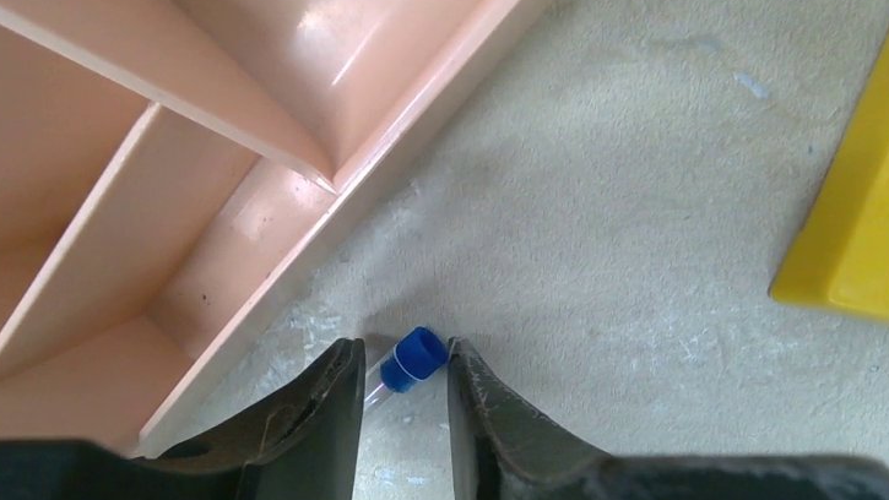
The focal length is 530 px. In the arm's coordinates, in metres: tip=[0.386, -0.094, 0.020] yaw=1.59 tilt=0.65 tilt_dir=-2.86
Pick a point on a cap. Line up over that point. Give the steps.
Cap: at (418, 357)
Going straight down, the gripper lands at: (404, 350)
Gap right in the image ≈ 0.005 m
Gap up in the image ≈ 0.001 m
Image right, in the arm's axes = (cos(yaw), sin(yaw)) = (cos(1.59), sin(1.59)) = (-0.019, 1.000)
Image up, in the arm's axes = (-sin(yaw), cos(yaw)) = (-1.000, -0.019)
Move = gap right * image right + gap up * image up = 0.005 * (-0.019, 1.000) + 0.001 * (-1.000, -0.019) = (-0.001, 0.005) m
Goal = tip + move = (0.386, -0.094) + (-0.001, 0.005) = (0.385, -0.089) m
Distance to move = sqrt((-0.001)^2 + 0.005^2) = 0.005 m
Already lined up (within 0.02 m)? 0.005 < 0.02, so yes
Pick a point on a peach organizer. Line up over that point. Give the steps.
Peach organizer: at (173, 114)
Going straight down, the gripper lands at: (404, 350)
Gap right in the image ≈ -0.026 m
Gap up in the image ≈ 0.062 m
Image right, in the arm's axes = (cos(yaw), sin(yaw)) = (cos(1.59), sin(1.59)) = (-0.019, 1.000)
Image up, in the arm's axes = (-sin(yaw), cos(yaw)) = (-1.000, -0.019)
Move = gap right * image right + gap up * image up = -0.026 * (-0.019, 1.000) + 0.062 * (-1.000, -0.019) = (-0.062, -0.027) m
Goal = tip + move = (0.386, -0.094) + (-0.062, -0.027) = (0.324, -0.121) m
Distance to move = sqrt((-0.062)^2 + (-0.027)^2) = 0.068 m
Already lined up (within 0.02 m)? 0.068 >= 0.02, so no
